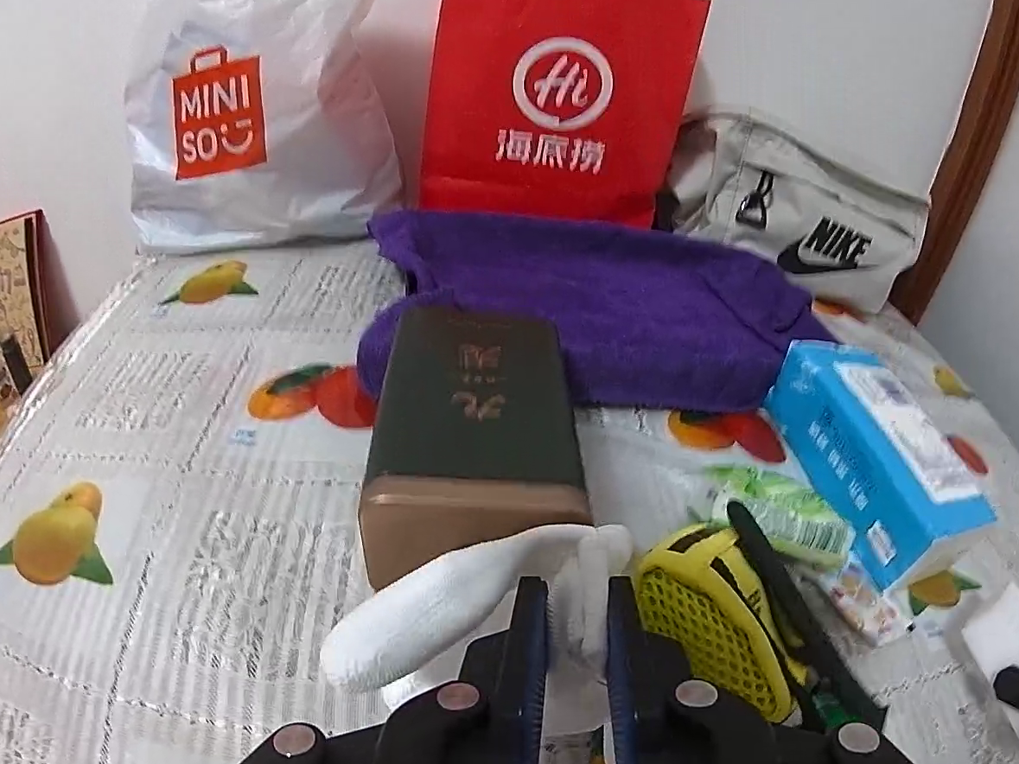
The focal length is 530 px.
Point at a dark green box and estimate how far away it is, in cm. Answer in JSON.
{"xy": [476, 419], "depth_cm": 19.4}
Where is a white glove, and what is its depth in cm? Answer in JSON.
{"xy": [443, 600], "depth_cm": 11.2}
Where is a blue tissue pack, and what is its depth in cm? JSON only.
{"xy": [875, 454], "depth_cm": 25.3}
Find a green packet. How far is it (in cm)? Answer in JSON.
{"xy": [787, 509], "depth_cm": 22.2}
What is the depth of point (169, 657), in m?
0.153
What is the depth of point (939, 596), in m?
0.262
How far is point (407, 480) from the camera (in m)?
0.168
